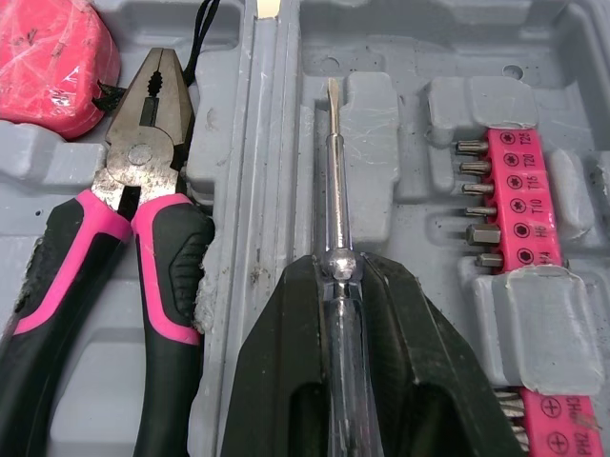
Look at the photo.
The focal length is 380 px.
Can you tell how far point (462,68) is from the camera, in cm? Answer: Around 13.9 cm.
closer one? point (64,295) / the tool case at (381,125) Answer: Point (64,295).
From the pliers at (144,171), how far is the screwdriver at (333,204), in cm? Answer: Around 6.1 cm.
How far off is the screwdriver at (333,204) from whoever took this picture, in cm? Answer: Around 10.8 cm.
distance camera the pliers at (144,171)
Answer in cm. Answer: Around 11.8 cm.
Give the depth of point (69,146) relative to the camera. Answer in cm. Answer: Around 12.6 cm.
